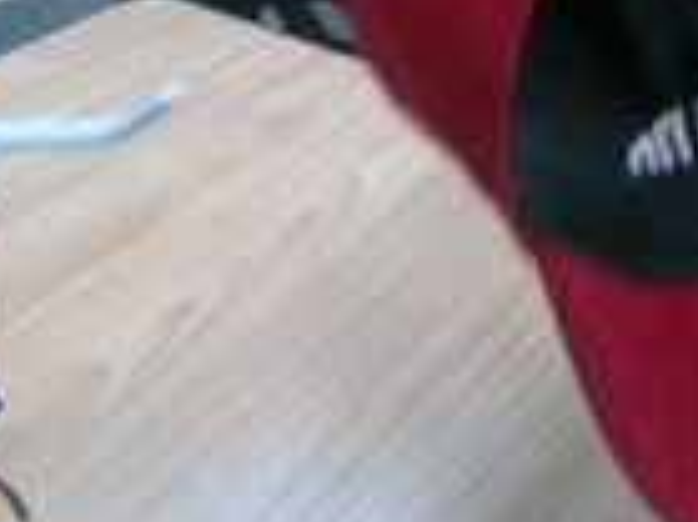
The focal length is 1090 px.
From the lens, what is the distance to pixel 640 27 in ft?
0.78

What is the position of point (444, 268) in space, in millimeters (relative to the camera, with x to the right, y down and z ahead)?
(43, 2, 491)

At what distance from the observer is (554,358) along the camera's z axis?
1.465 ft

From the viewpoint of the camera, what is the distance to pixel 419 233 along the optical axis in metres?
0.51

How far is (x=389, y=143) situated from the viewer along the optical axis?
1.893 ft

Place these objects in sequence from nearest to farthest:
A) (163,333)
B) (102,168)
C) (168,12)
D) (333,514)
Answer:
(333,514)
(163,333)
(102,168)
(168,12)

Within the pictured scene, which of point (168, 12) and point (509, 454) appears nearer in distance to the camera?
point (509, 454)

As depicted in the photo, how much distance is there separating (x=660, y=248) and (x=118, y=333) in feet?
0.88

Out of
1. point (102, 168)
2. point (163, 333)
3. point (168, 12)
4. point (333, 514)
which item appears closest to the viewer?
point (333, 514)

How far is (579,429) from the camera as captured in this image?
1.362ft

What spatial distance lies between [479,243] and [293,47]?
0.728 feet

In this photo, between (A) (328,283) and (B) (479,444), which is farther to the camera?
(A) (328,283)

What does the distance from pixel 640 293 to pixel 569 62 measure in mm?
55

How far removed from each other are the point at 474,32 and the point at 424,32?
0.034 ft

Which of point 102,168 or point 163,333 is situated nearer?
point 163,333

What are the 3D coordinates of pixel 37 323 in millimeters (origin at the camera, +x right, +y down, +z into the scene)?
(-129, 25, 459)

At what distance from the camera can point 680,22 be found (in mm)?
241

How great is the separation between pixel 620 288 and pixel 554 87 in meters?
0.05

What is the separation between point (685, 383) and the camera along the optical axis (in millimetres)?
264

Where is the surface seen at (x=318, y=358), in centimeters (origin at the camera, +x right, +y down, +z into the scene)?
(-1.2, 3.8, 44.5)

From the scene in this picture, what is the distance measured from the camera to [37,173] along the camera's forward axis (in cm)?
54.9

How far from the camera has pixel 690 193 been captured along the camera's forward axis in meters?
0.25

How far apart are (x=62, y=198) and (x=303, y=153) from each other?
0.405 feet
